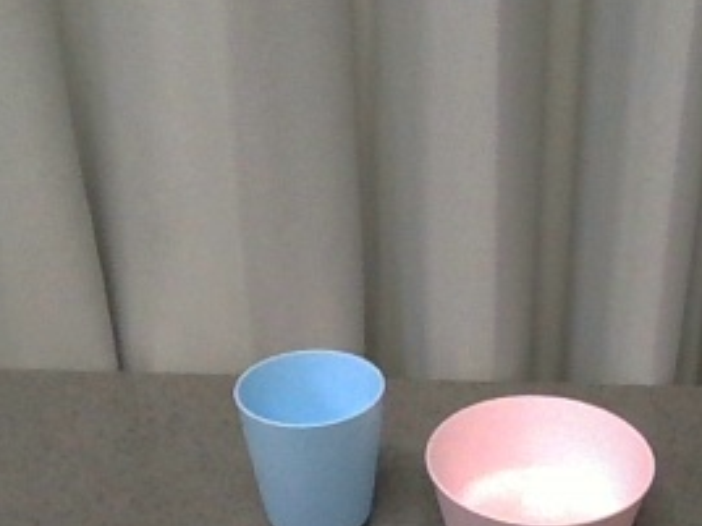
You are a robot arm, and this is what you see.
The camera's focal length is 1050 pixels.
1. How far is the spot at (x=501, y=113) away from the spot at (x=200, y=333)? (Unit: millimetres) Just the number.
251
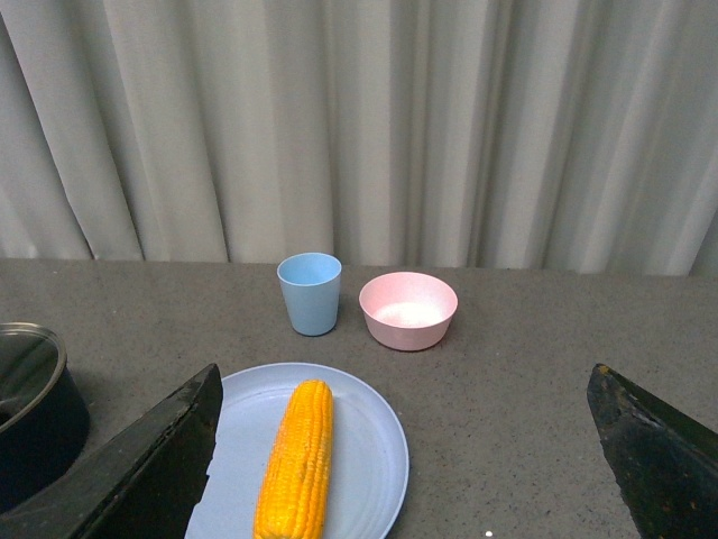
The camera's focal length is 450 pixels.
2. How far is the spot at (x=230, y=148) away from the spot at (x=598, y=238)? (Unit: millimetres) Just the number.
560
